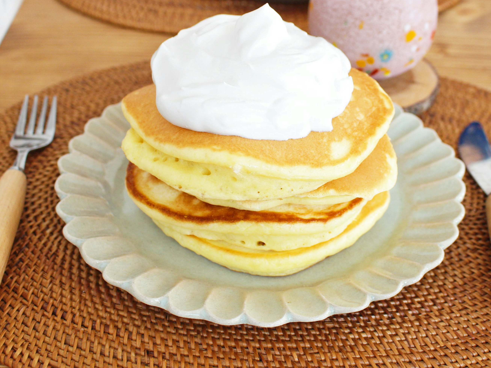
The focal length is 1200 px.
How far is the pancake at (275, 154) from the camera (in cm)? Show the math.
Endpoints: (133, 129), (394, 108)
Actual size ≈ 14.8 cm
Size in the image = √((394 - 133)² + (129 - 108)²) = 262 px
Distance = focal length × actual size / size in the image = 1200 × 14.8 / 262 = 67.8 cm
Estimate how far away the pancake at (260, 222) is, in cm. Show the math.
Endpoints: (126, 186), (353, 220)
Actual size ≈ 13.2 cm
Size in the image = √((353 - 126)² + (220 - 186)²) = 230 px
Distance = focal length × actual size / size in the image = 1200 × 13.2 / 230 = 68.9 cm
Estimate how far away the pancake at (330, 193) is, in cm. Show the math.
Endpoints: (204, 202), (389, 137)
Actual size ≈ 11.2 cm
Size in the image = √((389 - 204)² + (202 - 137)²) = 196 px
Distance = focal length × actual size / size in the image = 1200 × 11.2 / 196 = 68.6 cm
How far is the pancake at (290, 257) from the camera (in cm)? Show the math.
Endpoints: (163, 230), (389, 194)
Actual size ≈ 13.2 cm
Size in the image = √((389 - 163)² + (230 - 194)²) = 229 px
Distance = focal length × actual size / size in the image = 1200 × 13.2 / 229 = 69.2 cm
